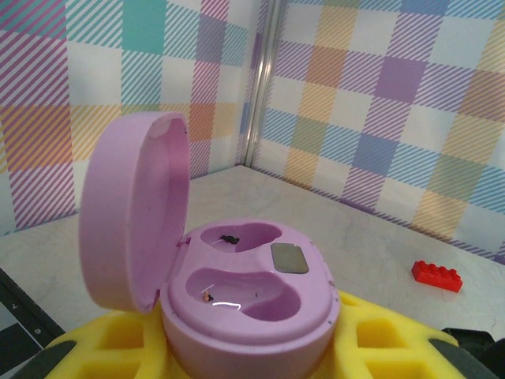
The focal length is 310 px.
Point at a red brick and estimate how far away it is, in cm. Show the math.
Location: (435, 275)
Edge pixels: (434, 286), (440, 265)
Size in pixels = √((440 − 434)² + (286 − 265)²) = 22 px
True size ≈ 3.6 cm
Depth = focal length × true size / size in pixels = 310 × 3.6 / 22 = 50.7 cm
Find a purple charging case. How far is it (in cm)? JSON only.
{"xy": [252, 293], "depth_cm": 7.1}
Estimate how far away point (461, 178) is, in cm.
66.9
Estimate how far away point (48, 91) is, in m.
0.42
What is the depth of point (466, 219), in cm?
68.0
